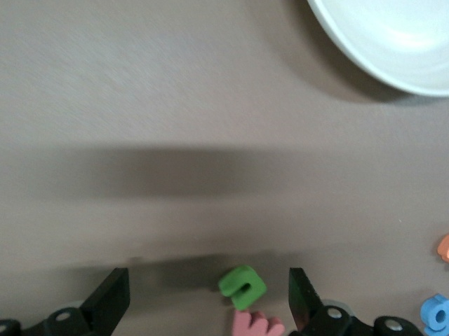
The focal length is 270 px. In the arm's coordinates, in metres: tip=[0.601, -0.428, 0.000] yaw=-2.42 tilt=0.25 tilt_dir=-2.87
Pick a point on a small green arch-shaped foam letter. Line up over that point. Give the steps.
Small green arch-shaped foam letter: at (242, 285)
Where the gripper would land: (207, 266)
Error right in the image ~ 0.022 m
Error up in the image ~ -0.016 m
Image right, in the arm's axes = (cos(yaw), sin(yaw)) = (cos(-2.42), sin(-2.42)) = (-0.751, -0.661)
Image up, in the arm's axes = (-sin(yaw), cos(yaw)) = (0.661, -0.751)
Move = error right * image right + error up * image up = 0.022 * (-0.751, -0.661) + (-0.016) * (0.661, -0.751) = (-0.027, -0.003) m
New position = tip + move = (0.601, -0.428) + (-0.027, -0.003) = (0.574, -0.431) m
Distance to move = sqrt((-0.027)**2 + (-0.003)**2) = 0.027 m
Lined up before moving (within 0.02 m)? 0.027 >= 0.02, so no
